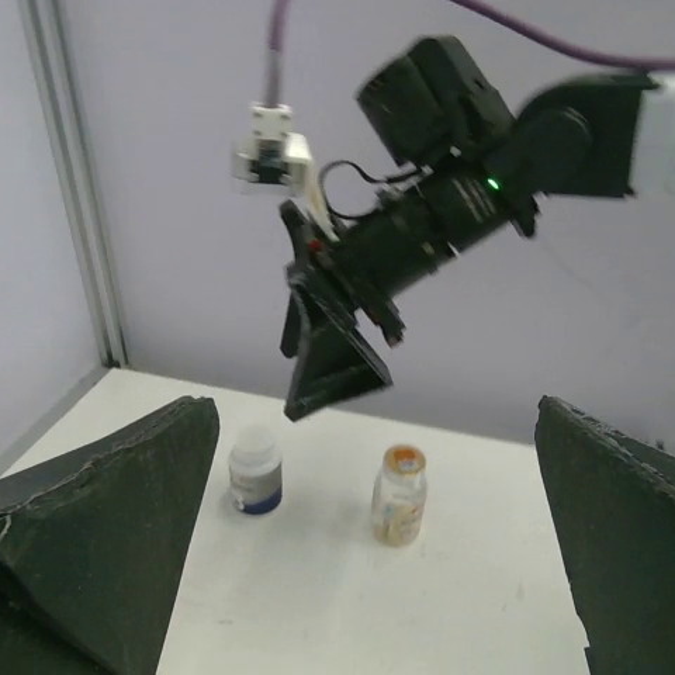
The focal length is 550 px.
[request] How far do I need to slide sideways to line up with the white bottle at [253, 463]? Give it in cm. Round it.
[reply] left 11cm
